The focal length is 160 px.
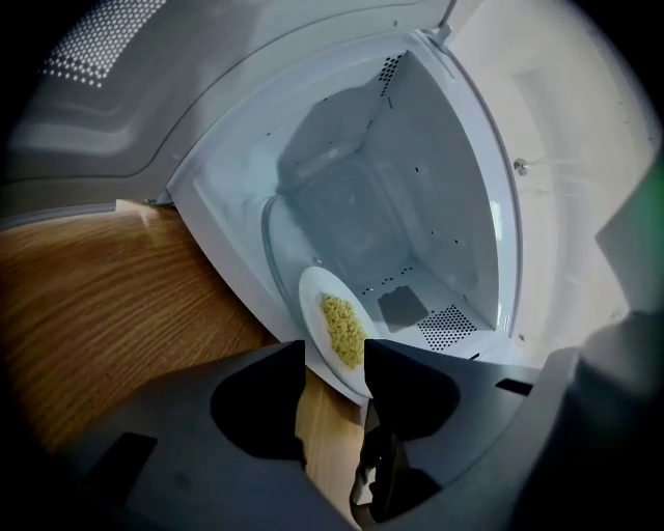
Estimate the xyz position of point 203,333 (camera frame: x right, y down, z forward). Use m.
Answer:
(-0.093, 0.048, 0.088)

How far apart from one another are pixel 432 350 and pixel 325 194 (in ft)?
1.03

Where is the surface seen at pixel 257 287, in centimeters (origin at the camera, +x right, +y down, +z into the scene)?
(-5.7, 1.6, 11.0)

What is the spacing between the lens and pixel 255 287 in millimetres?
109

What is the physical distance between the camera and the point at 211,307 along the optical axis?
10.3 centimetres

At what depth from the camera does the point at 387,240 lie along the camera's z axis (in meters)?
0.34

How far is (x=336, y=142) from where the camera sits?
0.698 feet

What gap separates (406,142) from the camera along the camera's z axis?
14.6 cm

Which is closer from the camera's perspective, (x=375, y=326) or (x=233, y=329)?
(x=233, y=329)

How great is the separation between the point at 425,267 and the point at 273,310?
0.989 feet

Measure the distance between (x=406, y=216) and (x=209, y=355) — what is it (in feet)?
1.12

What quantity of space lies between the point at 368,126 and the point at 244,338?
0.28m

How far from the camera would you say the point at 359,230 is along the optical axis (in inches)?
12.94

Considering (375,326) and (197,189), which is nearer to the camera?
(197,189)

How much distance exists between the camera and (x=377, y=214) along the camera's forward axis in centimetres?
31.4

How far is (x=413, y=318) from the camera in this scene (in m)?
0.22

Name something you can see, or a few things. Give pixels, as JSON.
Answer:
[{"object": "yellow food", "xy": [342, 327]}]

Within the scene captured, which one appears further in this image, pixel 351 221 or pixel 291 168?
pixel 351 221
